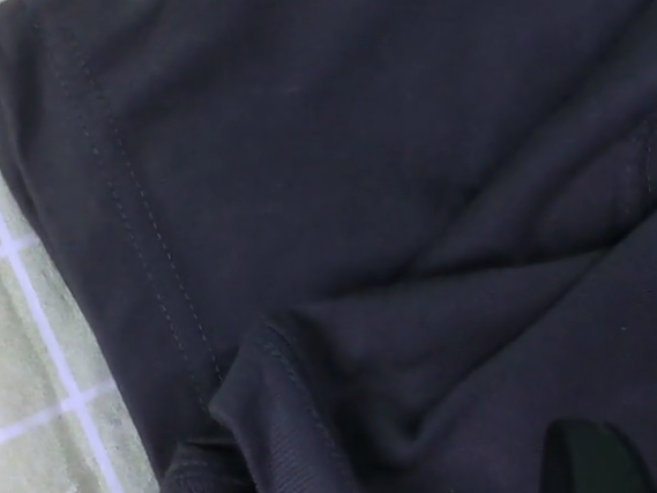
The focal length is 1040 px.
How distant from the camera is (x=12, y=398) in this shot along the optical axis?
24.3 centimetres

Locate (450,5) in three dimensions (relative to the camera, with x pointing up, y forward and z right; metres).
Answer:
(0.065, 0.281, 0.033)

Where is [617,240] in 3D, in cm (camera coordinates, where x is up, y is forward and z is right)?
(0.1, 26.6, 7.3)

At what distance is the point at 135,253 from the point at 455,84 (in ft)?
0.314

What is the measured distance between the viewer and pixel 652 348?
0.246 meters

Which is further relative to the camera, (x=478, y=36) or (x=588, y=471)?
(x=478, y=36)

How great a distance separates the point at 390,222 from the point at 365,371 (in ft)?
0.141

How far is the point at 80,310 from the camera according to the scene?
9.84 inches

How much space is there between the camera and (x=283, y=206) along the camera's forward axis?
25.7 cm

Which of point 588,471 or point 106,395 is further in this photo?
point 106,395

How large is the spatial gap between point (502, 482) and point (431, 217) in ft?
0.228

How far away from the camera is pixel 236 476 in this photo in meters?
0.228

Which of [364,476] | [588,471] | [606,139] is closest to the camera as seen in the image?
[588,471]

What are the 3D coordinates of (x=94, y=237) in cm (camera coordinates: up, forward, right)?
(0.2, 24.3, -5.5)

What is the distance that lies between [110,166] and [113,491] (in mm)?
77

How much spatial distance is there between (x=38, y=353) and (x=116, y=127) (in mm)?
57

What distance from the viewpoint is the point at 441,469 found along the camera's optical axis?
23.3cm

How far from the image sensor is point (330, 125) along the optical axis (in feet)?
0.869

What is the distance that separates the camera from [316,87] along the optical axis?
26.6cm

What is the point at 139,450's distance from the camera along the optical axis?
0.249 m

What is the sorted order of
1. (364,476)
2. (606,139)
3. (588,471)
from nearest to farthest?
(588,471) < (364,476) < (606,139)

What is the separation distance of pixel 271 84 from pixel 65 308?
7.5 cm

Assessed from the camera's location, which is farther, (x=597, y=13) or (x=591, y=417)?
(x=597, y=13)
